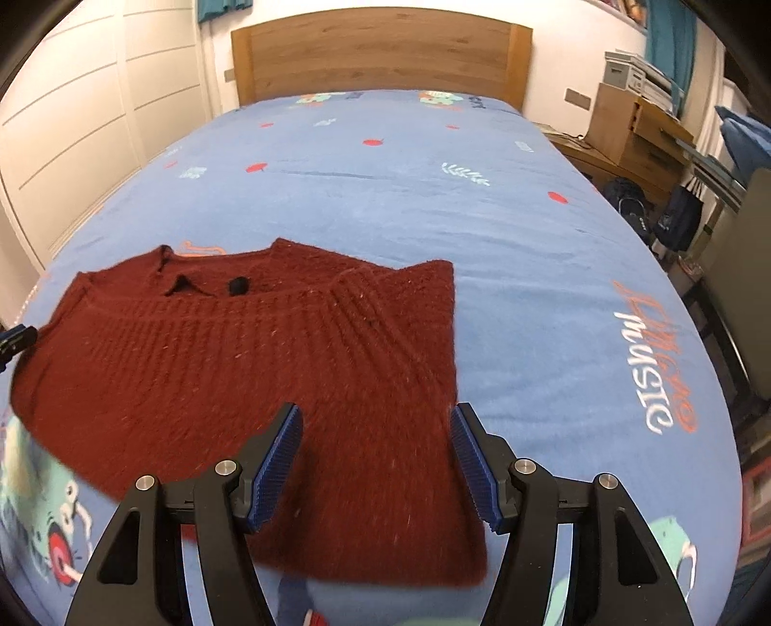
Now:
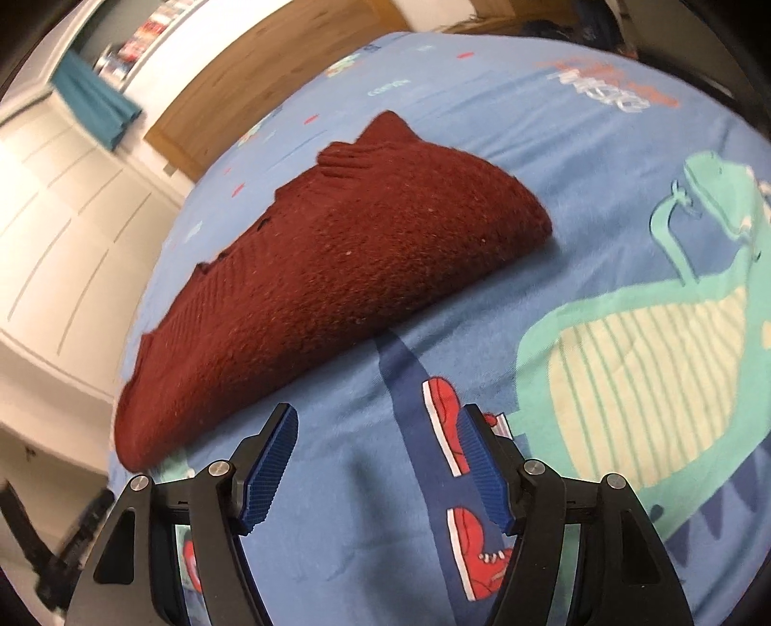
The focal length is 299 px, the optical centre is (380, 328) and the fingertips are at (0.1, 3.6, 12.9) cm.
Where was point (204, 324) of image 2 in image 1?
[125, 386]
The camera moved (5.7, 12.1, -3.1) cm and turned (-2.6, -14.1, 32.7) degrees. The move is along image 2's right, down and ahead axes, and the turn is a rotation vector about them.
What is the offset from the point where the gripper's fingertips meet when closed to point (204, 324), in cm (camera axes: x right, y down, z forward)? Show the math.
Match in image 1: (125, 386)
Lens distortion: too large to triangulate
Depth by eye ~ 23.6 cm
Right of the camera ~ -15.9 cm
Down from the camera ~ -0.4 cm
Offset = (right, down, depth) - fingertips = (-15.9, -0.4, 23.6) - (0.1, 3.6, 12.9) = (-16.0, -4.0, 10.7) cm
Is that point where the fingertips would close? no
